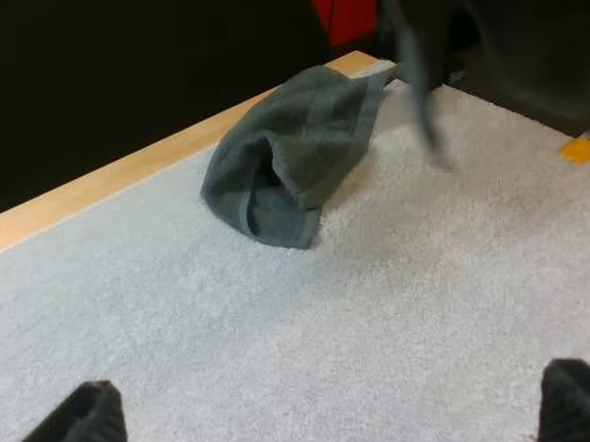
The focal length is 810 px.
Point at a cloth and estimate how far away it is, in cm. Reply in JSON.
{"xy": [273, 172], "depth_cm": 71.3}
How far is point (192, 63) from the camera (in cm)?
127.7
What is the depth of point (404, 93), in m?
0.844
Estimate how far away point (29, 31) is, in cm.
107.7
